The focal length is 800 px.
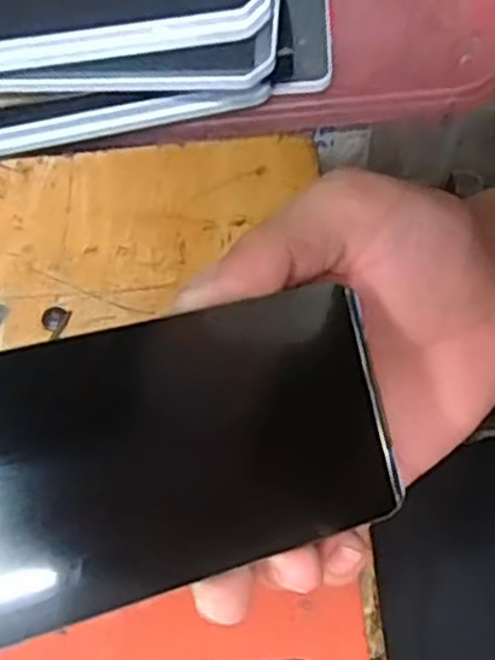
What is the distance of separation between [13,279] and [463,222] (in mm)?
194

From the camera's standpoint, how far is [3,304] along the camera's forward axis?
13.45 inches

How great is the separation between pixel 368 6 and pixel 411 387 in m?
0.272

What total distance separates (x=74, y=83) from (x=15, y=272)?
9.4 cm

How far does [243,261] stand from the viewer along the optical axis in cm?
22.1

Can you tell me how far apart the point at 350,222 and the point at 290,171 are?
132 millimetres

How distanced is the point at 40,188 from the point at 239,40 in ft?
0.369

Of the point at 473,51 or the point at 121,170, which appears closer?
the point at 121,170

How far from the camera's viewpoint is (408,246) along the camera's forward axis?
24.2 centimetres

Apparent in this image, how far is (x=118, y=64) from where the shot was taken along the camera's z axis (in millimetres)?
375

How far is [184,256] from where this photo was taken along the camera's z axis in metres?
0.347

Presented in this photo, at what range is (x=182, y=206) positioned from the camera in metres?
0.357

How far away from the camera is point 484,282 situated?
0.840ft

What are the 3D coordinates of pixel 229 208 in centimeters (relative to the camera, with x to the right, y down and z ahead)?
(-0.7, -5.3, 35.6)

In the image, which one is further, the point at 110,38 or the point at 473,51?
the point at 473,51

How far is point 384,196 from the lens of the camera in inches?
9.45

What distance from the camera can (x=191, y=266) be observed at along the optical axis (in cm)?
34.5

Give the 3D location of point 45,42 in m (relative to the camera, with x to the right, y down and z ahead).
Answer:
(-0.089, -0.127, 0.365)

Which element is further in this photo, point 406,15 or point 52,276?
point 406,15

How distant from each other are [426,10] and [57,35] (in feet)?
0.676

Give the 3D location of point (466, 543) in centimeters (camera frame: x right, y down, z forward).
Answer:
(11.0, 10.7, 39.0)
